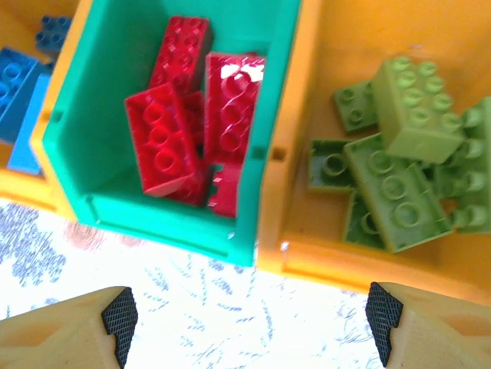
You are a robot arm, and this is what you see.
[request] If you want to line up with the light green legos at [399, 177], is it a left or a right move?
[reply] right
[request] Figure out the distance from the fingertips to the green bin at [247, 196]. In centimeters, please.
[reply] 6 centimeters
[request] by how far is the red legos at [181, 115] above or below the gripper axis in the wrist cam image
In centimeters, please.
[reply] up 3 centimeters
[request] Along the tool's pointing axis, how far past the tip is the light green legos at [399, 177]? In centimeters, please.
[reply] 8 centimeters
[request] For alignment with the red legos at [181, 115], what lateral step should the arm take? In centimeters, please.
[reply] left 4 centimeters
